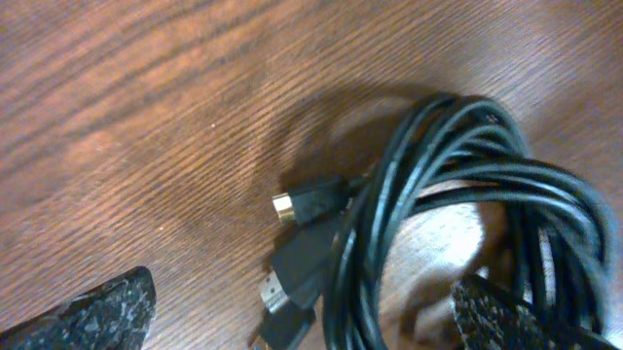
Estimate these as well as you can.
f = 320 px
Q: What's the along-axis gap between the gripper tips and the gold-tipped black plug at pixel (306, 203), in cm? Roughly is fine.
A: Approx. 3 cm.
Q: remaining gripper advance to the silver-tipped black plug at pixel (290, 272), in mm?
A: 16 mm from the fingertips.
